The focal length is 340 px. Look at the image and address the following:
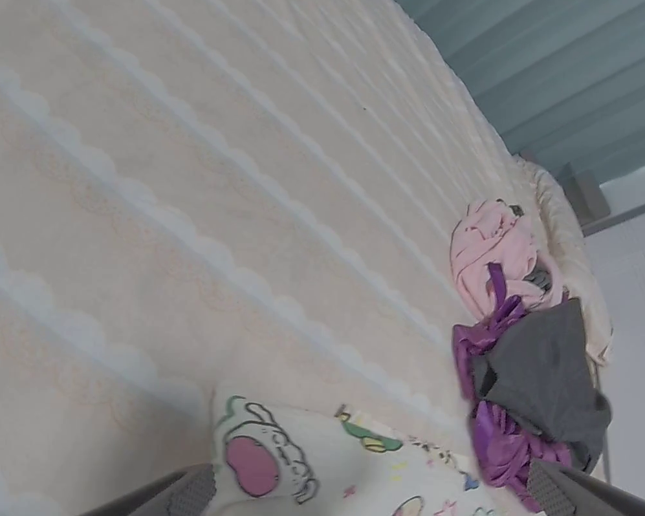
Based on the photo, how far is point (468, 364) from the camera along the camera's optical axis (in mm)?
309

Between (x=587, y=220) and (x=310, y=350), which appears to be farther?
(x=587, y=220)

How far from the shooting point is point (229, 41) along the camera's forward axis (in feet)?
0.95

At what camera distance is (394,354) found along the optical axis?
0.27 m

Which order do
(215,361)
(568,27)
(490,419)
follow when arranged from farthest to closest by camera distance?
1. (568,27)
2. (490,419)
3. (215,361)

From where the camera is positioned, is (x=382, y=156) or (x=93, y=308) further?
(x=382, y=156)

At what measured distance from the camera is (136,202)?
7.04 inches

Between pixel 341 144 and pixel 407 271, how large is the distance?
0.14 meters

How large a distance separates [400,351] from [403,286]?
0.218ft

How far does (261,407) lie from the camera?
0.510 feet

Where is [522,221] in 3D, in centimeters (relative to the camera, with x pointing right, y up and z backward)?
(32.5, 6.8, -49.5)

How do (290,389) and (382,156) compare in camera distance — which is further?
(382,156)

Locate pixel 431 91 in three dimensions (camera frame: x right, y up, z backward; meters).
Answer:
(0.222, 0.364, -0.667)

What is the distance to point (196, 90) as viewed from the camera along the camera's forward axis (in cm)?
24.2

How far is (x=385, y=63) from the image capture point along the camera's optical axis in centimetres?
54.4

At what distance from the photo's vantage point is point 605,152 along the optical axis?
1.24 meters

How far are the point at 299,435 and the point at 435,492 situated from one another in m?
0.12

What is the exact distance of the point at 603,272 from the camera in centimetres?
101.1

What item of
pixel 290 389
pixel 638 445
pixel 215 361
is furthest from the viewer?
pixel 638 445

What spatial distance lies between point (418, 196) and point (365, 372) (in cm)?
25.0

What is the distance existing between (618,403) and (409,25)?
1270mm

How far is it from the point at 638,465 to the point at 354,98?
1.10 meters

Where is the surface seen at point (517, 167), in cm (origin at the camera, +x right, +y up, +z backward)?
(66.8, 33.7, -104.4)
